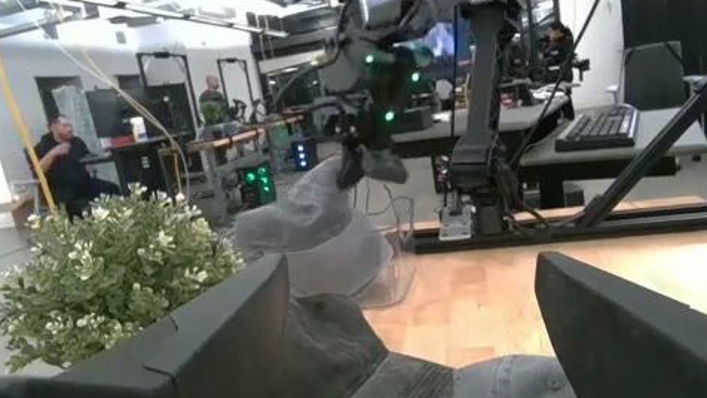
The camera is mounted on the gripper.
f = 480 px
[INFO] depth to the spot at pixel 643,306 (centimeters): 7.5
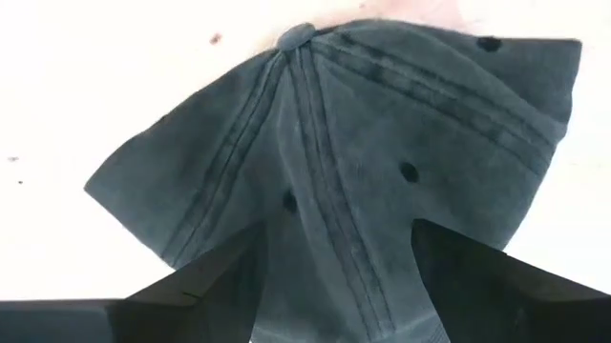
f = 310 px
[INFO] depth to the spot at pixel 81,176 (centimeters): 14.7
